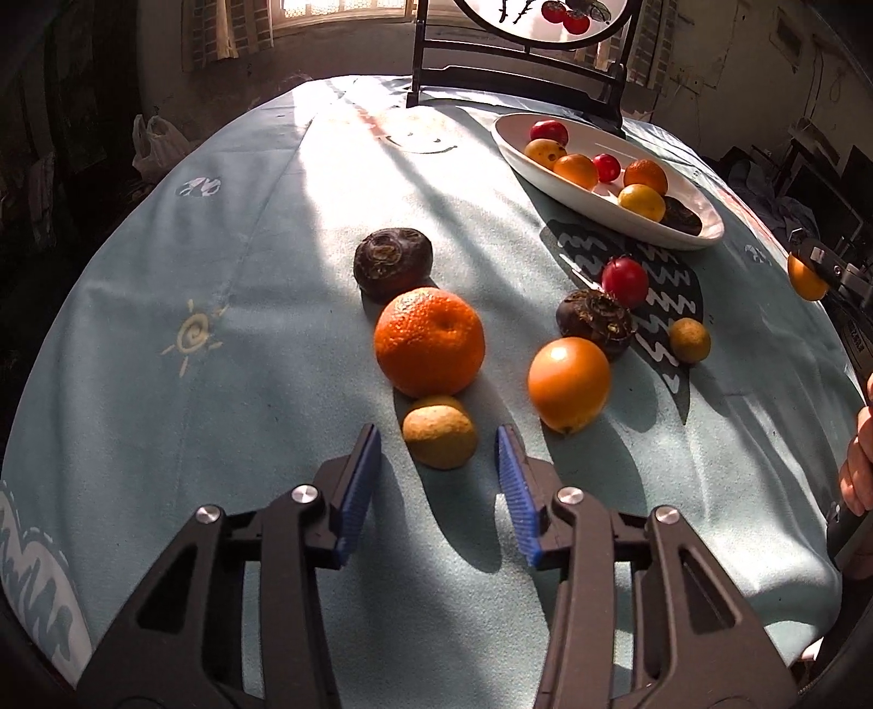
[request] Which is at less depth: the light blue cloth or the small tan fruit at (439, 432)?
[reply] The small tan fruit
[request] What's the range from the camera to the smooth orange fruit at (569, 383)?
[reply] Approx. 11.8 cm
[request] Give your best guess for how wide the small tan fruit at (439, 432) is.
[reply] Approx. 2.4 cm
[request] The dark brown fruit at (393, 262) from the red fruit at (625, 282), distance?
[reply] Approx. 13.1 cm
